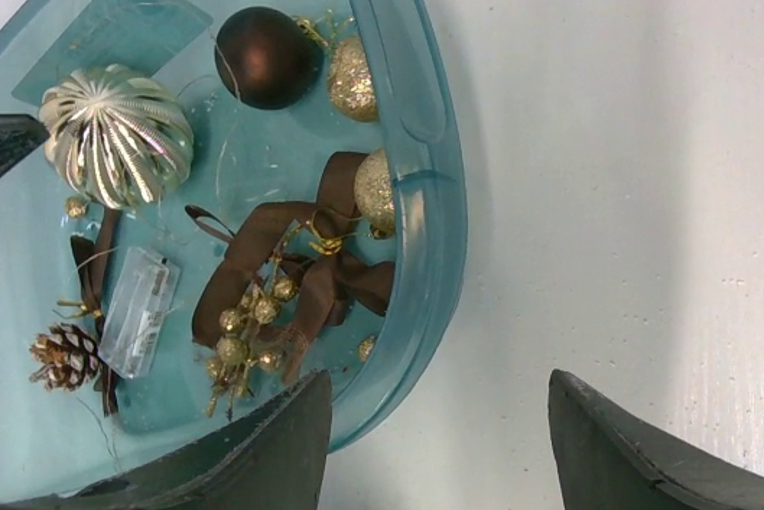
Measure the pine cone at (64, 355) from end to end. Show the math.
Actual size ≈ 4.5 cm
Endpoints: (63, 322), (66, 389)
Apparent size = √((66 - 63)² + (389 - 322)²) = 67 px
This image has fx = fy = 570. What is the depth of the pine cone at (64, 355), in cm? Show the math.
Distance = focal length · actual size / apparent size = 570 · 4.5 / 67 = 38.3 cm
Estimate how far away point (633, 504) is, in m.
0.082
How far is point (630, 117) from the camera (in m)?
0.229
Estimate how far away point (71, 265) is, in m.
0.409
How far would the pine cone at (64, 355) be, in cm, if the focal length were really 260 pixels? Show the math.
Distance = focal length · actual size / apparent size = 260 · 4.5 / 67 = 17.5 cm
